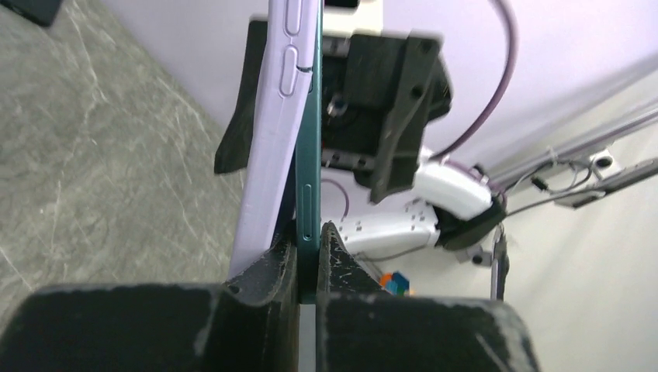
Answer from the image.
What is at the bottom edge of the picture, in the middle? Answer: It is the pair of black fingers of the gripper that the camera is mounted on.
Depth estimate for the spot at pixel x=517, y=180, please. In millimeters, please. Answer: 738 mm
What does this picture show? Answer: A black gripper holds a thin teal, phone-like object beside a lavender one, with a white and black robot arm and a grey marbled surface behind them.
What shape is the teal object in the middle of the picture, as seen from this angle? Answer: It looks like a long, thin, straight strip.
